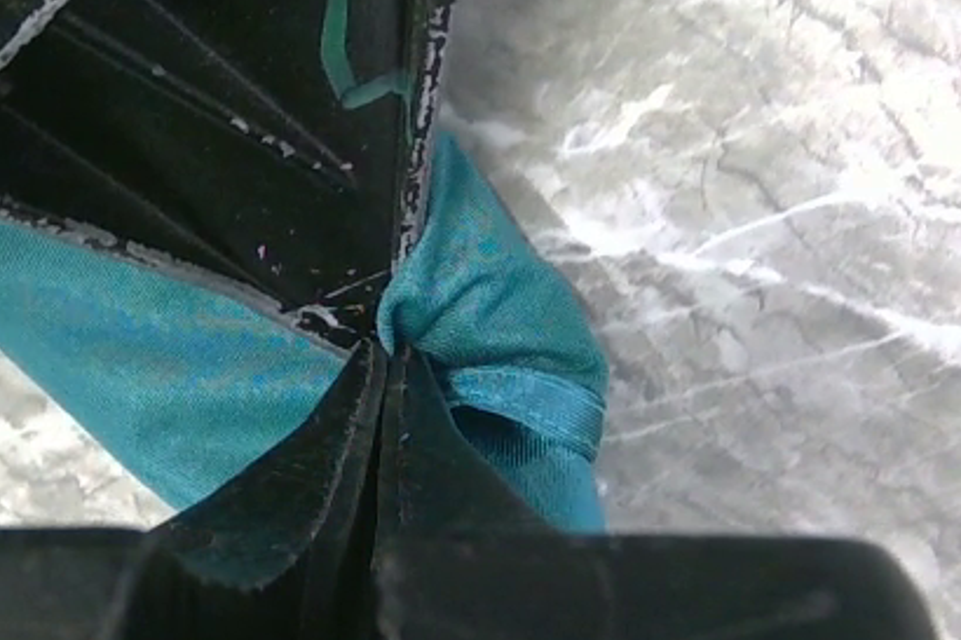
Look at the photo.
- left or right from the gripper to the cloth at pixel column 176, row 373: left
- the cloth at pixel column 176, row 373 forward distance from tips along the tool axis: 7 mm
